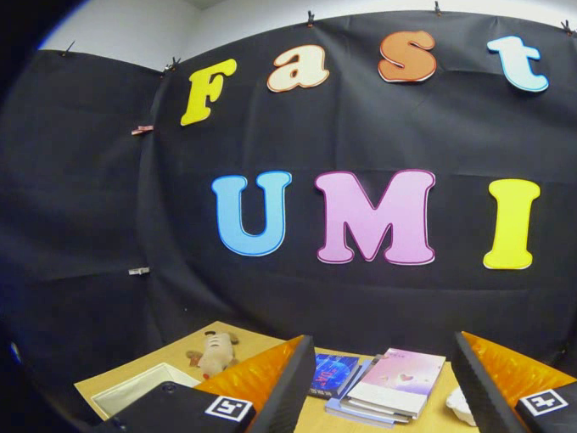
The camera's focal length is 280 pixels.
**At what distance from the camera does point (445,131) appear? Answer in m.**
0.705

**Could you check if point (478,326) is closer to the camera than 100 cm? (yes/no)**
yes

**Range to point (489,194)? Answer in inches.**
25.7

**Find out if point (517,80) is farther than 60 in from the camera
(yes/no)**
no

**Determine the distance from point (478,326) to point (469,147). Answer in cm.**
66.0

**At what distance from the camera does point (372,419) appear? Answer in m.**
0.413

